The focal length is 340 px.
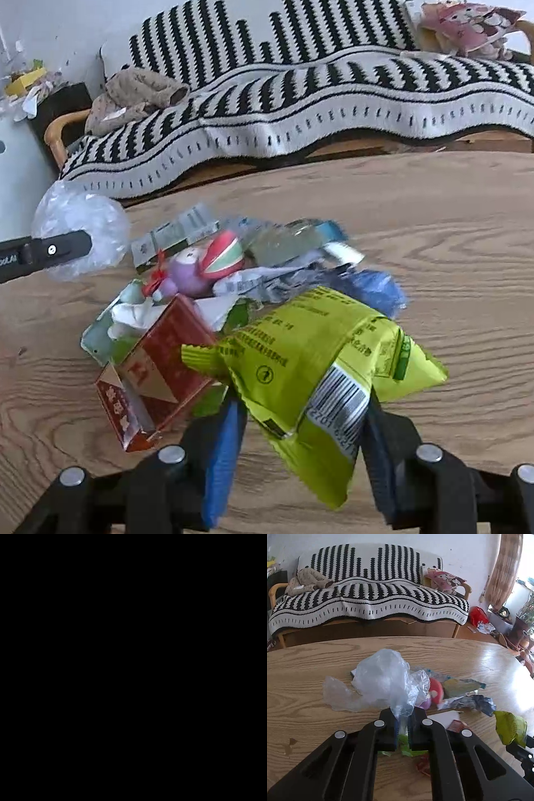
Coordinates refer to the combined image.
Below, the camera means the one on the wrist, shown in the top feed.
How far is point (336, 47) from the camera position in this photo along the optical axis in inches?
42.98

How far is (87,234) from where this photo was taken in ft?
0.681

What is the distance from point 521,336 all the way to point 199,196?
1.329ft

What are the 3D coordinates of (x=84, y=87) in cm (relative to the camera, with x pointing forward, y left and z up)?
(141.0, 96.2, 94.9)

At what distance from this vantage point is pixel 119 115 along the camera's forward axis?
3.595 ft

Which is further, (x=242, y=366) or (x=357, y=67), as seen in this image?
(x=357, y=67)

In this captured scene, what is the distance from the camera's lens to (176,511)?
6.0cm

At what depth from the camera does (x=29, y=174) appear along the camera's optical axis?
4.340 ft

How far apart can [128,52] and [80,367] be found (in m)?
1.502

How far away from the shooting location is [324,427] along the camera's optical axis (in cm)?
9.3

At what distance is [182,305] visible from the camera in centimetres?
19.3

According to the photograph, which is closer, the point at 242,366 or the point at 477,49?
the point at 242,366

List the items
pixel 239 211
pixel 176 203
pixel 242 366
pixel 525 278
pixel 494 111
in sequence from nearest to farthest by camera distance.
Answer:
pixel 242 366
pixel 525 278
pixel 239 211
pixel 176 203
pixel 494 111

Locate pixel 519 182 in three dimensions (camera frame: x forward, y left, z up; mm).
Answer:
(297, -277, 104)

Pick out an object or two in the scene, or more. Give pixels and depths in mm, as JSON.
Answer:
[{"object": "red carton", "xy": [157, 371], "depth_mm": 182}, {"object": "green snack packet", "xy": [316, 366], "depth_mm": 101}, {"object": "bag", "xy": [82, 227], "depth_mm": 207}]

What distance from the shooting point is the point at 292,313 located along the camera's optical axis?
0.120m

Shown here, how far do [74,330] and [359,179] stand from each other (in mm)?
348

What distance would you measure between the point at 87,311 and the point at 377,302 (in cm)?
29.4
